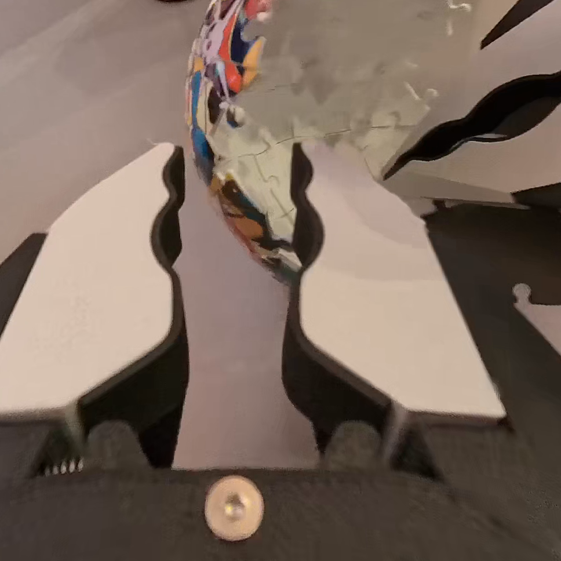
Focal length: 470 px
Prompt: How far from the camera would you say point (x=472, y=278) is? (Unit: millimeters) Digits only.
Response: 87

Prompt: How far from the camera would you say point (x=54, y=427) is? (Unit: millimeters) Digits only.
Response: 64

Prompt: How far from the camera would you say point (x=482, y=314) is? (Unit: millimeters) Digits only.
Response: 81

